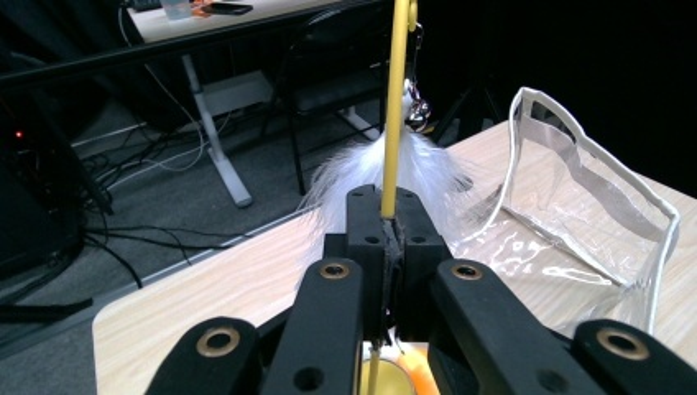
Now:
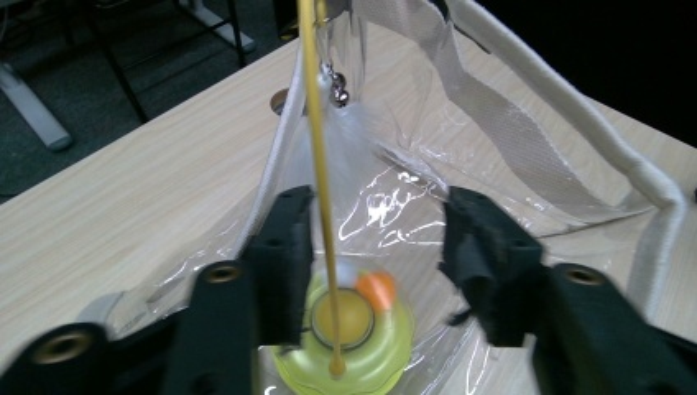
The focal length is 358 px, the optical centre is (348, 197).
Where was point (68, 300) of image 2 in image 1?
hidden
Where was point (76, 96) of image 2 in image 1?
[257, 170]
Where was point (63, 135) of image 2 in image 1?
[247, 197]
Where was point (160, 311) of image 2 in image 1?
hidden
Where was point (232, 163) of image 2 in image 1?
hidden
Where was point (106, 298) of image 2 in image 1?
hidden
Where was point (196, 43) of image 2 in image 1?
[346, 139]
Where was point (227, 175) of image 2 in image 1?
hidden
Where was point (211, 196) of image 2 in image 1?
hidden
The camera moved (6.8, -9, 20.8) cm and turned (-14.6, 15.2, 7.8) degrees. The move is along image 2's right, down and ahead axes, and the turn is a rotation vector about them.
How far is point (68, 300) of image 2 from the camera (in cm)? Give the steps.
Same point in image 1: hidden, so can't triangulate
Depth by eye ≈ 26.0 cm
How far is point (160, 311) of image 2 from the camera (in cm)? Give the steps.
Same point in image 1: hidden, so can't triangulate
Depth by eye ≈ 25.2 cm
